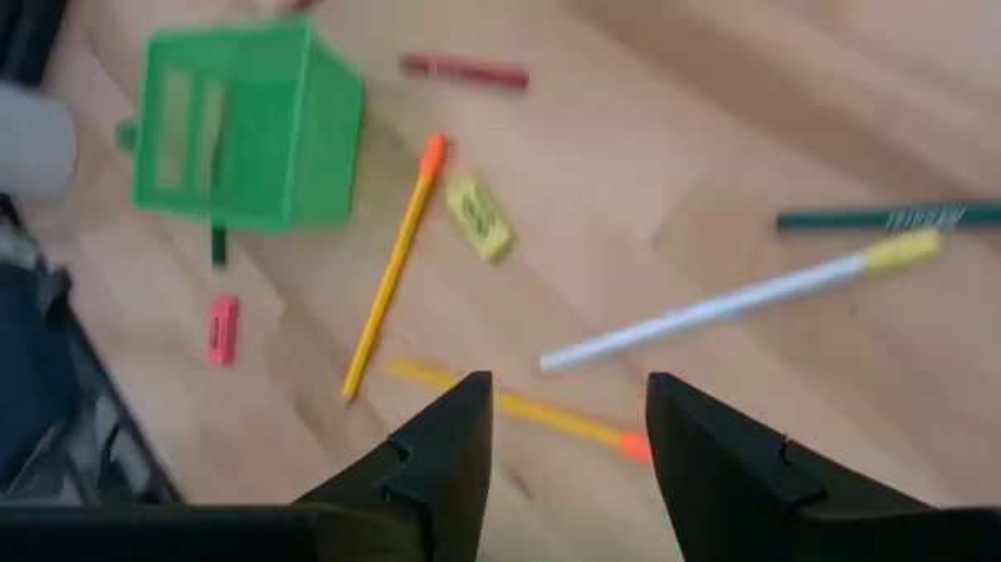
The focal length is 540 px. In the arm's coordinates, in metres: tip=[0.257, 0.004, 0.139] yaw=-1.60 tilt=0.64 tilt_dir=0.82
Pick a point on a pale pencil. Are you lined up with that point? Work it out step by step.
Pale pencil: pixel (737, 303)
Where the gripper would land if lowered straight down: (710, 357)
Gap right in the picture ≈ 0.012 m
Gap up in the picture ≈ 0.024 m
Picture right, in the arm's axes = (cos(yaw), sin(yaw)) = (cos(-1.60), sin(-1.60)) = (-0.029, -1.000)
Picture up, in the arm's axes = (-sin(yaw), cos(yaw)) = (1.000, -0.029)
Move = gap right × picture right + gap up × picture up = 0.012 × (-0.029, -1.000) + 0.024 × (1.000, -0.029) = (0.024, -0.013) m
Target = tip + move = (0.257, 0.004) + (0.024, -0.013) = (0.281, -0.009) m
Length of the move = √(0.024² + (-0.013)²) = 0.027 m
Lined up (within 0.02 m)? 0.027 ≥ 0.02, so no
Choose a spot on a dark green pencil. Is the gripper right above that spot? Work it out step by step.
Dark green pencil: pixel (915, 215)
Where the gripper would land if lowered straight down: (710, 357)
Gap right in the picture ≈ 0.076 m
Gap up in the picture ≈ 0.056 m
Picture right, in the arm's axes = (cos(yaw), sin(yaw)) = (cos(-1.60), sin(-1.60)) = (-0.029, -1.000)
Picture up, in the arm's axes = (-sin(yaw), cos(yaw)) = (1.000, -0.029)
Move = gap right × picture right + gap up × picture up = 0.076 × (-0.029, -1.000) + 0.056 × (1.000, -0.029) = (0.054, -0.078) m
Target = tip + move = (0.257, 0.004) + (0.054, -0.078) = (0.311, -0.074) m
Length of the move = √(0.054² + (-0.078)²) = 0.095 m
Lined up (within 0.02 m)? 0.095 ≥ 0.02, so no
